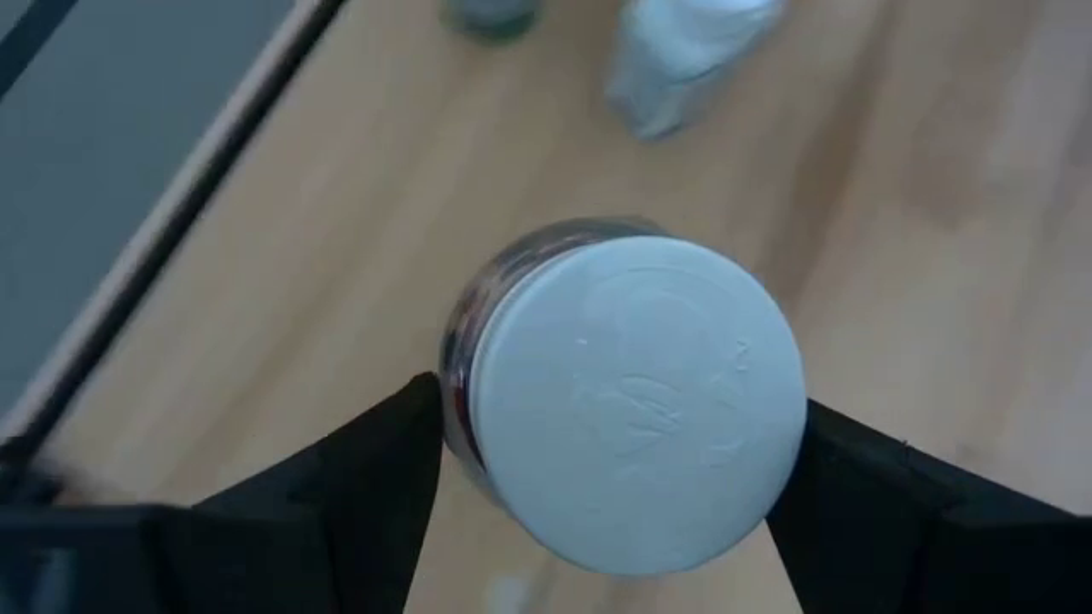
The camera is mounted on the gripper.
Q: quick one: x, y, z of the small white bottle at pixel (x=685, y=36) from the camera in cm? axes x right, y down, z forward.
A: (4.5, -9.3, 18.4)
